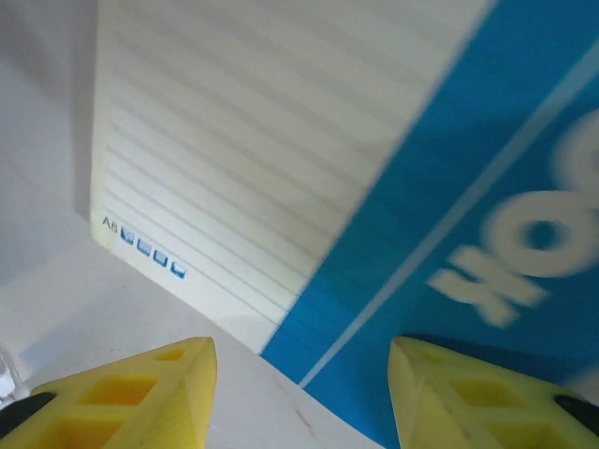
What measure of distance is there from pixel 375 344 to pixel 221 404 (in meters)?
0.089

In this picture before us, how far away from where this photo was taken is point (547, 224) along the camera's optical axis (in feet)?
0.224

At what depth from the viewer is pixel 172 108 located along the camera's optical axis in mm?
94

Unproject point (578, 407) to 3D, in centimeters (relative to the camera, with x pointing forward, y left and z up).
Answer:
(6.1, -4.7, -3.1)

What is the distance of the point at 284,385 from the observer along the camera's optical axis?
13.0cm

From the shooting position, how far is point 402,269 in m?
0.086

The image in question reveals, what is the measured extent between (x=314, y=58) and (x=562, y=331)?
76 millimetres

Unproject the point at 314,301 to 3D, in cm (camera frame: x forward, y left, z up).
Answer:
(10.3, -0.5, -2.2)

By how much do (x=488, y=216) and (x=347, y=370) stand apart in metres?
0.064

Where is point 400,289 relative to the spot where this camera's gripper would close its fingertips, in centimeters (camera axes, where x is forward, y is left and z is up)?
(-0.5, -2.4, 1.8)

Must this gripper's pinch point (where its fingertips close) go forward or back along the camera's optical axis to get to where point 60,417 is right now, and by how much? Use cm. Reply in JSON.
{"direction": "back", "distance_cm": 3.5}

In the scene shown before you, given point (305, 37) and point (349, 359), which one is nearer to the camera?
point (305, 37)

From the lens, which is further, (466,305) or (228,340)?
(228,340)

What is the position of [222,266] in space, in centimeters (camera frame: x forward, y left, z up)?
(11.3, 2.3, -1.3)

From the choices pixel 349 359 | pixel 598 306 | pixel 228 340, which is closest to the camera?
pixel 598 306

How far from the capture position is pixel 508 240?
73 millimetres

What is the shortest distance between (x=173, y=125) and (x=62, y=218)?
78 mm

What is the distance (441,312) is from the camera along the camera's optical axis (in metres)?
0.087

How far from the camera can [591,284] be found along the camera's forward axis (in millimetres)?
70

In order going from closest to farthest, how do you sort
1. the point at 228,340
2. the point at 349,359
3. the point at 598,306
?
the point at 598,306 → the point at 349,359 → the point at 228,340

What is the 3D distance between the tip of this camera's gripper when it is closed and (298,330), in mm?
18

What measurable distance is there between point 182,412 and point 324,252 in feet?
0.156

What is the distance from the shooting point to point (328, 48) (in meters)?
0.071

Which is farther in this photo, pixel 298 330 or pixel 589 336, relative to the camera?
pixel 298 330

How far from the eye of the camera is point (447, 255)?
0.262 feet

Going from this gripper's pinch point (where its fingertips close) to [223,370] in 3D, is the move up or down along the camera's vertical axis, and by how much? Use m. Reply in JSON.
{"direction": "down", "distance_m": 0.023}

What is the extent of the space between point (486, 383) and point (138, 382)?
69 millimetres
